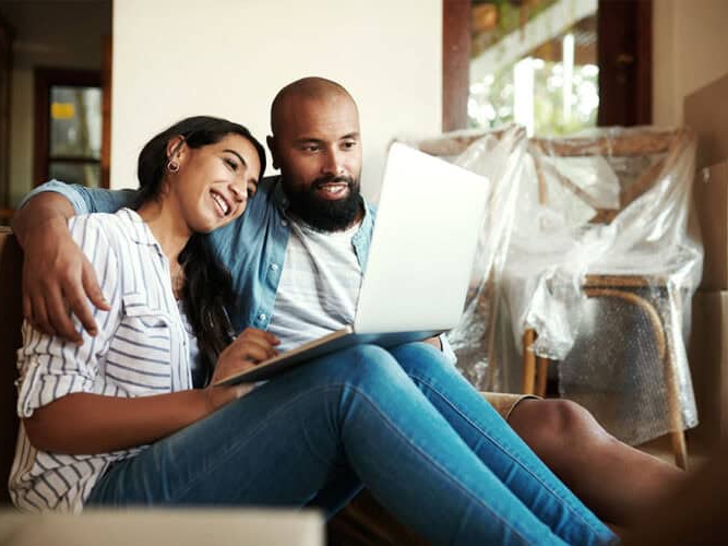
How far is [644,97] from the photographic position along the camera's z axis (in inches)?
129

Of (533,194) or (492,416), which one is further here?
(533,194)

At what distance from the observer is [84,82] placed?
582cm

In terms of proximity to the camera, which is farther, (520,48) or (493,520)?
(520,48)

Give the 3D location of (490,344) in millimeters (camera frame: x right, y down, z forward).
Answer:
(371, 210, 2467)

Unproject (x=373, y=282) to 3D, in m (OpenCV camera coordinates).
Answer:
(0.01, 0.01, 0.87)

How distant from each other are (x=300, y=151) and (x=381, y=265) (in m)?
0.71

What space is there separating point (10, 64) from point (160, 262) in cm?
516

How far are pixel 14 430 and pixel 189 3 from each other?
208 cm

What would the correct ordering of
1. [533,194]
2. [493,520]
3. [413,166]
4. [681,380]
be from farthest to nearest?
[533,194] > [681,380] > [413,166] > [493,520]

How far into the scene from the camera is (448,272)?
3.43ft

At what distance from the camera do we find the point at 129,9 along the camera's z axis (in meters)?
2.78

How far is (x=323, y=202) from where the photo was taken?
1491 mm

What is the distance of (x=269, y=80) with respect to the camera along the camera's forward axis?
282 cm

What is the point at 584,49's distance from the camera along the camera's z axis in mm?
3407

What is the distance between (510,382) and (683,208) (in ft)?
2.60

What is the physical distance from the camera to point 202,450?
86 centimetres

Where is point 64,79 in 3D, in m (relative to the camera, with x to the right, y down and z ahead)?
(-2.04, -1.32, 5.80)

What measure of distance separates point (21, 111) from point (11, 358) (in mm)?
5260

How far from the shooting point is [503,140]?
2671 mm

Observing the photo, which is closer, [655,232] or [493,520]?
[493,520]

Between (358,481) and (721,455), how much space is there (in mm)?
686

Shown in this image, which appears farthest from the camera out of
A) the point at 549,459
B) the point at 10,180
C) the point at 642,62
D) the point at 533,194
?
the point at 10,180
